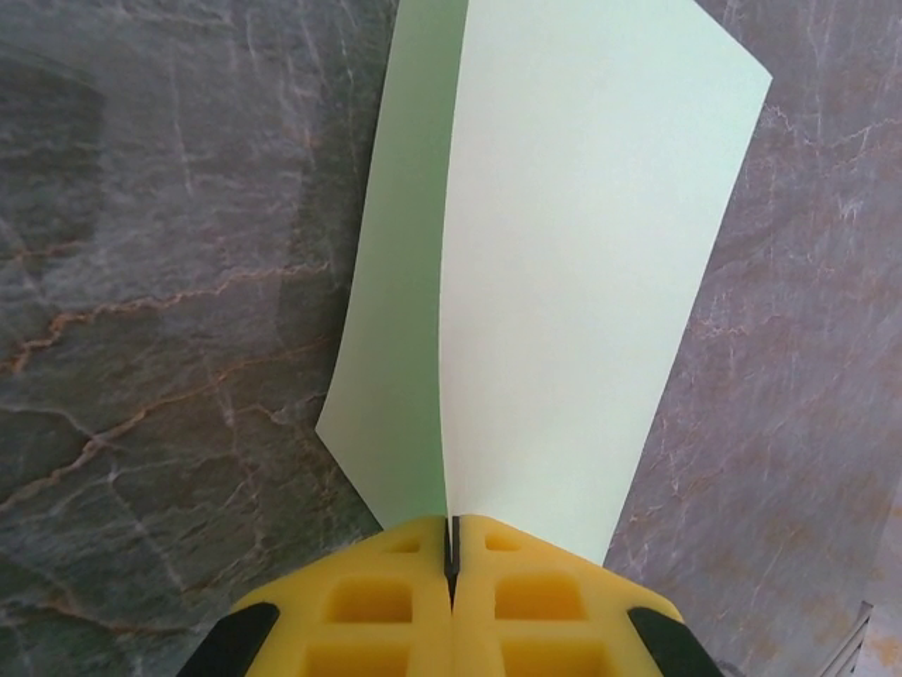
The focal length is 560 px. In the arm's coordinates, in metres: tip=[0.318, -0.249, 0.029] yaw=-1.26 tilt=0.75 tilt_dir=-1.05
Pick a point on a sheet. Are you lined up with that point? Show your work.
Sheet: at (564, 282)
Spot straight below the gripper: (397, 506)
Gap right in the image ≈ 0.046 m
Gap up in the image ≈ 0.036 m
Image right, in the arm's axes = (cos(yaw), sin(yaw)) = (cos(-1.26), sin(-1.26)) = (0.306, -0.952)
Image up, in the arm's axes = (-sin(yaw), cos(yaw)) = (0.952, 0.306)
Move = gap right × image right + gap up × image up = 0.046 × (0.306, -0.952) + 0.036 × (0.952, 0.306) = (0.048, -0.033) m
Goal = tip + move = (0.318, -0.249) + (0.048, -0.033) = (0.366, -0.282) m
Length of the move = √(0.048² + (-0.033)²) = 0.058 m
Lined up (within 0.02 m)? 0.058 ≥ 0.02, so no
